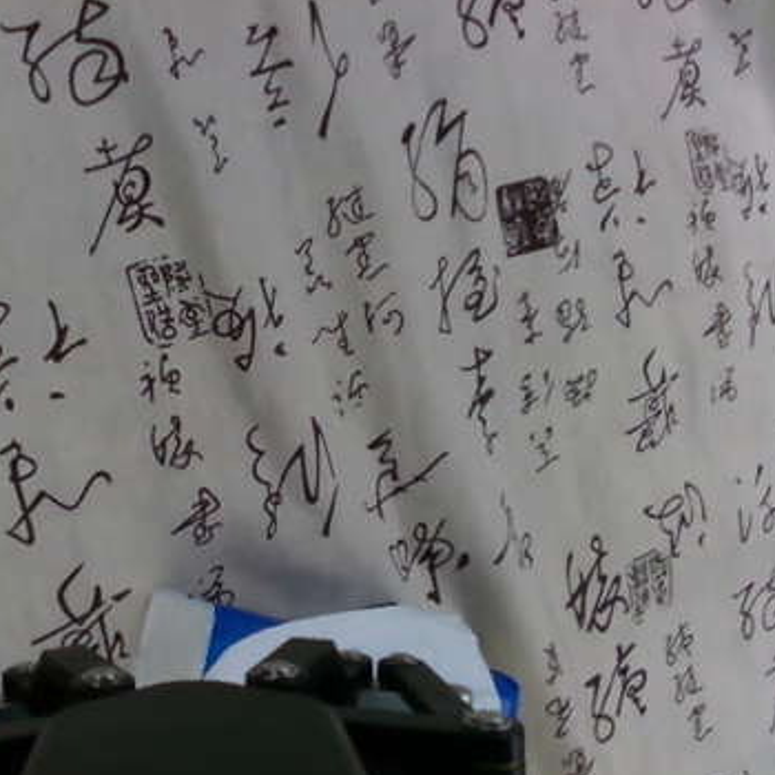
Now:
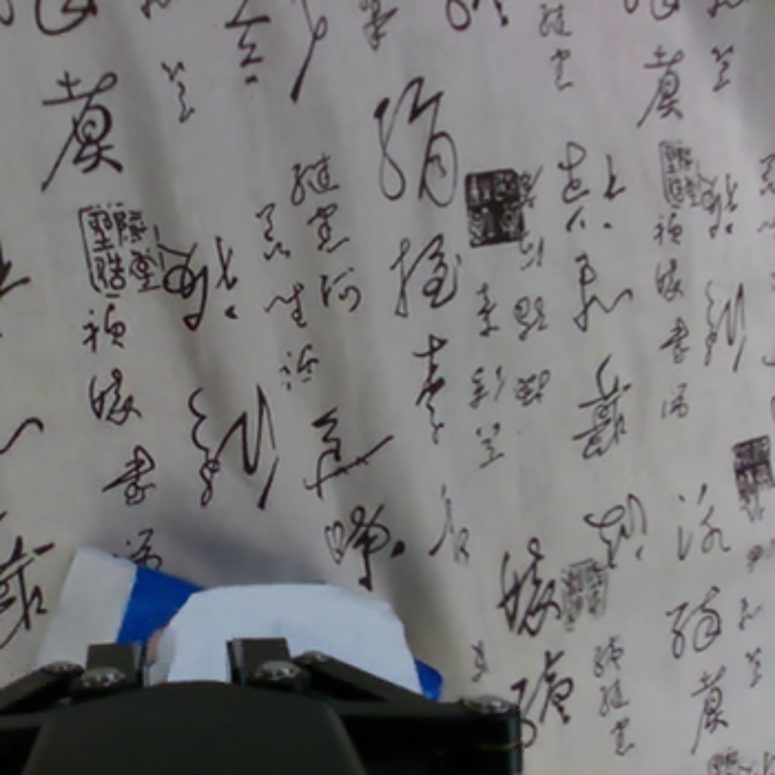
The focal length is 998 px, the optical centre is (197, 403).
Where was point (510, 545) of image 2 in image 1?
[573, 545]
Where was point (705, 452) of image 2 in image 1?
[758, 433]
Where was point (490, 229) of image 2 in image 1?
[525, 237]
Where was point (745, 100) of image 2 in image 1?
[767, 80]
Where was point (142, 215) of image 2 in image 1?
[187, 265]
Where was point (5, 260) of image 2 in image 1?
[62, 324]
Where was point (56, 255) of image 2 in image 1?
[109, 314]
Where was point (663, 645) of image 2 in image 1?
[732, 628]
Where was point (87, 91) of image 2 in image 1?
[125, 155]
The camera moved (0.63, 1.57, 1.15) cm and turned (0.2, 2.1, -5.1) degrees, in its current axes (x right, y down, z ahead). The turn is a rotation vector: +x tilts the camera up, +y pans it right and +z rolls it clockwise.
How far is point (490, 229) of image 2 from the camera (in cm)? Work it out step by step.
In image 1: (525, 237)
Lens distortion: small
Corrected for the turn = (525, 237) rotated by (-0.2, -2.1, 5.1) degrees = (498, 270)
Parallax in y = 270 − 229 = 41 px
Pixels from centre = 270 − 403 = -133 px
Depth = (focal length × move down − pixels from centre × move ahead) ÷ parallax = (998 × 1.57 − (-133) × 1.15) ÷ 41 = (1566.86 − (-152.95)) ÷ 41 = 1719.81 ÷ 41 = 41.9 cm
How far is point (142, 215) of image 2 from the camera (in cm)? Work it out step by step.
In image 1: (187, 265)
Lens distortion: small
Corrected for the turn = (187, 265) rotated by (-0.2, -2.1, 5.1) degrees = (163, 266)
Parallax in y = 266 − 215 = 51 px
Pixels from centre = 266 − 403 = -137 px
Depth = (focal length × move down − pixels from centre × move ahead) ÷ parallax = (998 × 1.57 − (-137) × 1.15) ÷ 51 = (1566.86 − (-157.55)) ÷ 51 = 1724.41 ÷ 51 = 33.8 cm
